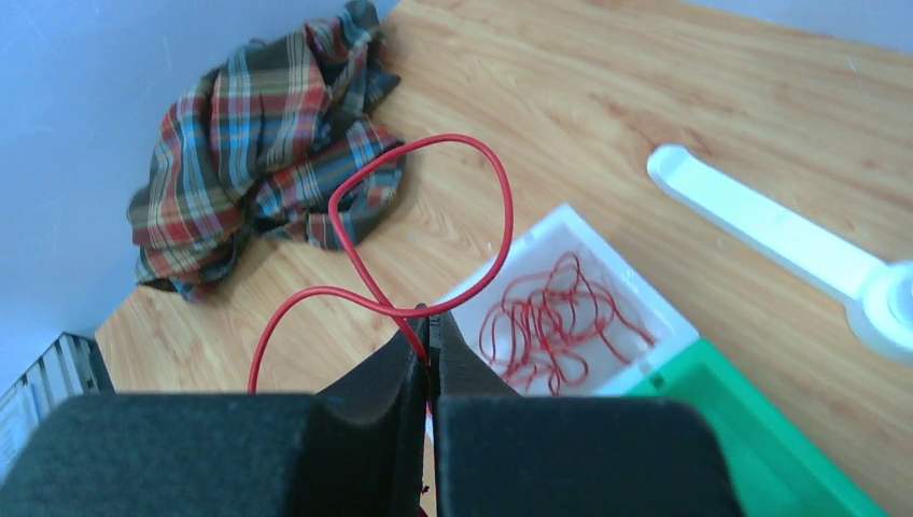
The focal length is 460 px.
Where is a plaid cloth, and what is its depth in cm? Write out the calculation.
Position in the image: (270, 134)
Opposite edges: (129, 206), (366, 116)
Span in the image = sqrt((366 - 129)^2 + (206 - 116)^2) = 254 px
True span: about 26.4 cm
Distance = focal length * true span / span in the image = 460 * 26.4 / 254 = 47.8 cm
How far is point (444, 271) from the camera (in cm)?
42.6
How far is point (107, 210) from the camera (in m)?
0.566
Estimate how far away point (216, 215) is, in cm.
45.6
